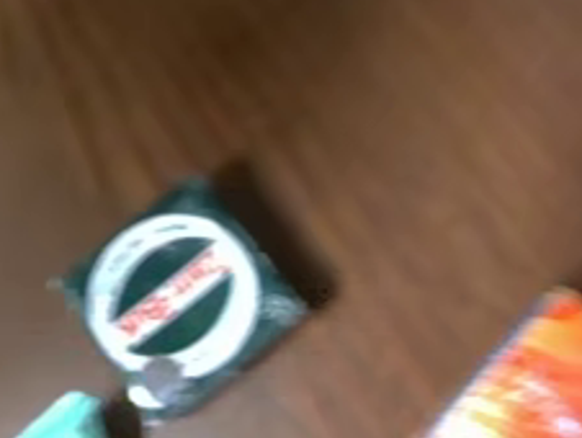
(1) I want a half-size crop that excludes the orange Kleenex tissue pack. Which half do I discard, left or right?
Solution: Right.
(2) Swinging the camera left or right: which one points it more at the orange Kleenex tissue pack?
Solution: Right.
